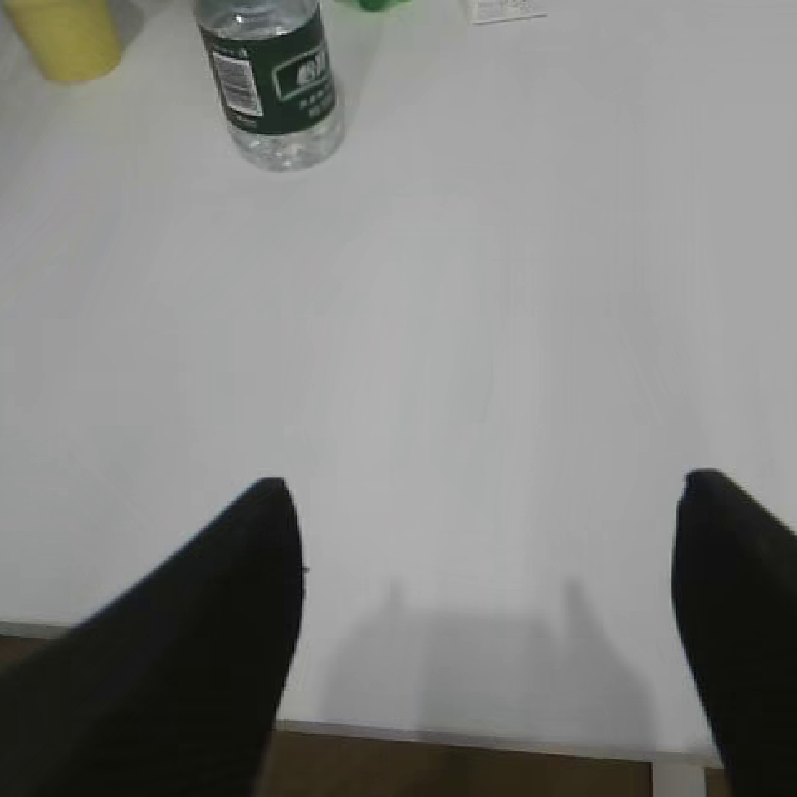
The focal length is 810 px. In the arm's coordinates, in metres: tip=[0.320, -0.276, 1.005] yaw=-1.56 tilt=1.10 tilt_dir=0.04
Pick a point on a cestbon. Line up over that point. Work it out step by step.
Cestbon: pixel (271, 82)
Going straight down, the gripper lands at: (525, 790)
Gap right in the picture ≈ -0.105 m
Gap up in the picture ≈ 0.293 m
Picture right, in the arm's axes = (cos(yaw), sin(yaw)) = (cos(-1.56), sin(-1.56)) = (0.011, -1.000)
Picture up, in the arm's axes = (-sin(yaw), cos(yaw)) = (1.000, 0.011)
Move = gap right * picture right + gap up * picture up = -0.105 * (0.011, -1.000) + 0.293 * (1.000, 0.011) = (0.292, 0.108) m
Target = tip + move = (0.320, -0.276) + (0.292, 0.108) = (0.612, -0.168) m
Distance to move = sqrt(0.292^2 + 0.108^2) = 0.311 m
Lined up already (within 0.02 m)? 0.311 >= 0.02, so no
